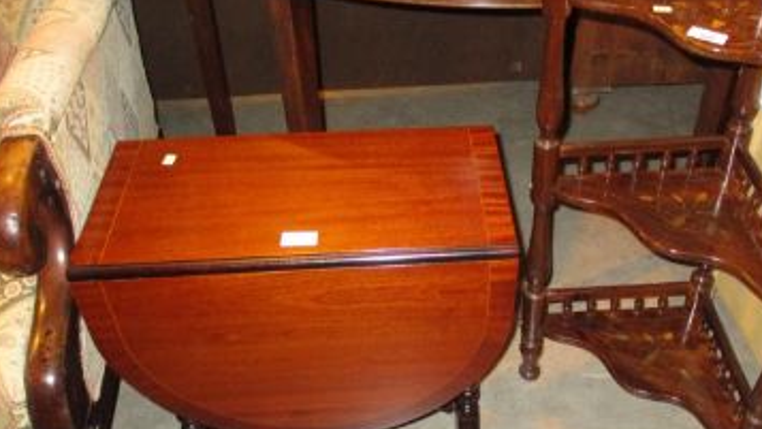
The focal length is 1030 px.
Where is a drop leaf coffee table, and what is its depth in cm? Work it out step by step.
Location: (304, 282)
Endpoints: (73, 287), (517, 269)
Size in pixels = sqrt((517 - 73)**2 + (287 - 269)**2) = 444 px
Actual size ~ 56.3 cm
Depth = focal length * actual size / size in pixels = 1030 * 56.3 / 444 = 130.6 cm
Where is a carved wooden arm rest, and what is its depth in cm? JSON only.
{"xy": [43, 257], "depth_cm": 129.3}
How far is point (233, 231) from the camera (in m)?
1.273
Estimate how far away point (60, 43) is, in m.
1.434
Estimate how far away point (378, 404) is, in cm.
138.9
